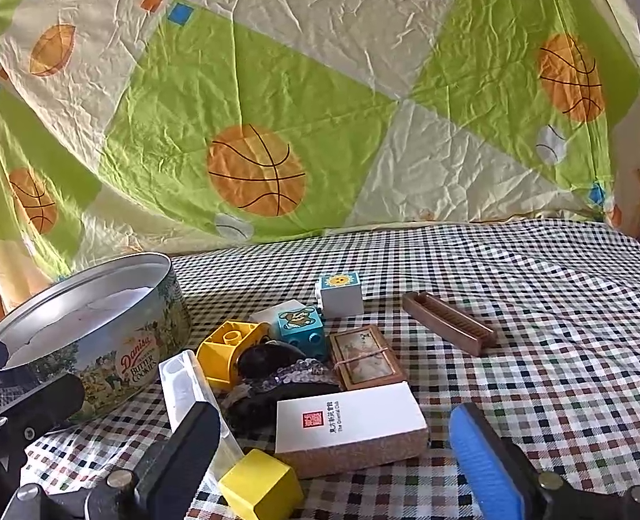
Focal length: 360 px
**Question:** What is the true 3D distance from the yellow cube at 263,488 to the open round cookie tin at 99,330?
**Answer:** Roughly 17.9 centimetres.

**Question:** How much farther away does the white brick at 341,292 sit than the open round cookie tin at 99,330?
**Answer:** Roughly 9.7 centimetres.

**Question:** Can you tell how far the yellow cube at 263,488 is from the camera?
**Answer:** Roughly 12.9 centimetres.

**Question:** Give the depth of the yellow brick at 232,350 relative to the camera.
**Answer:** Roughly 22.6 centimetres.

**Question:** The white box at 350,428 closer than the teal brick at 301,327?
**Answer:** Yes.

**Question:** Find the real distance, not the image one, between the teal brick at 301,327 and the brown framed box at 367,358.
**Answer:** Roughly 5.6 centimetres.

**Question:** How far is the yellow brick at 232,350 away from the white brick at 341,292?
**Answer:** Roughly 12.8 centimetres.

